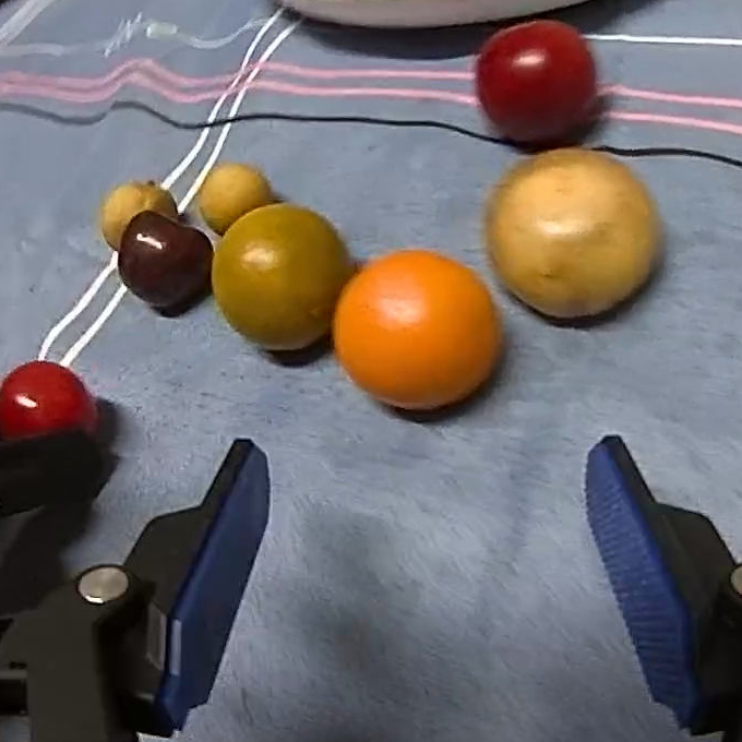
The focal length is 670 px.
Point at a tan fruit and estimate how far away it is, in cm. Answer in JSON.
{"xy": [576, 232], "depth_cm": 15.6}
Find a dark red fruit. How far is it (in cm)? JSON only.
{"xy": [534, 70], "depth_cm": 19.9}
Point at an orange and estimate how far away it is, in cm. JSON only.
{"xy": [418, 325], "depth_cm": 14.5}
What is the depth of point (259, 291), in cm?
16.7
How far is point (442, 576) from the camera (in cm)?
13.3
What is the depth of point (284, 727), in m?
0.116
